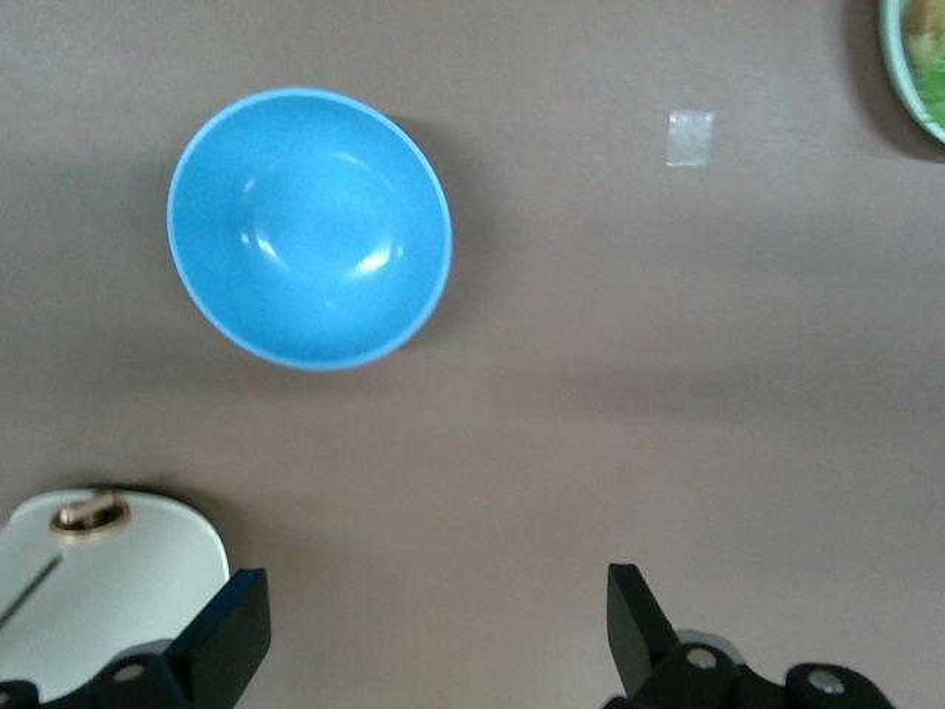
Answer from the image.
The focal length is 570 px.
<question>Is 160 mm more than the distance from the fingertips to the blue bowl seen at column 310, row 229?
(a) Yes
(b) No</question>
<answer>b</answer>
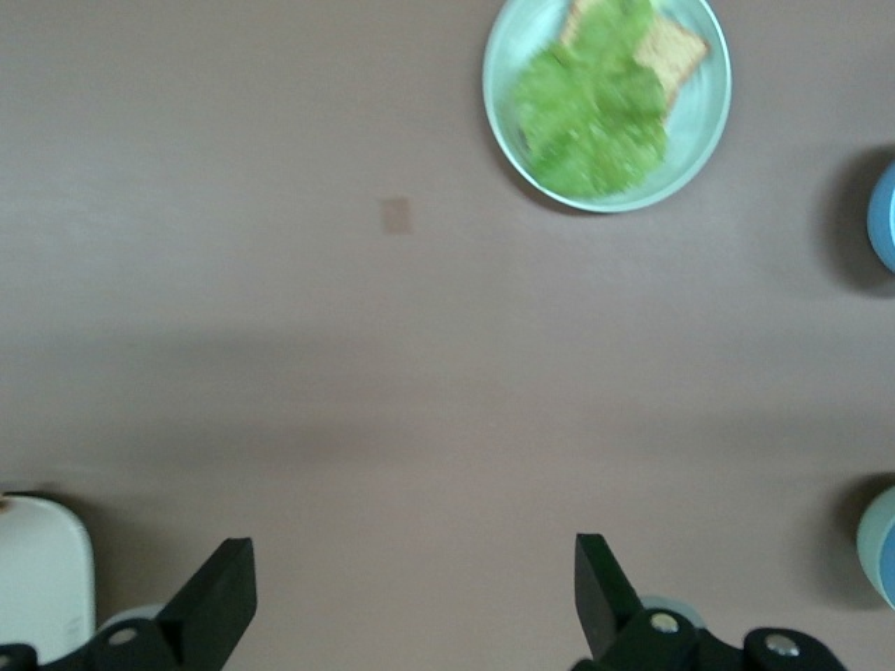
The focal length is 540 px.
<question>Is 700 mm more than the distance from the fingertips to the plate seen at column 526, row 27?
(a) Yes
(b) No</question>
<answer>a</answer>
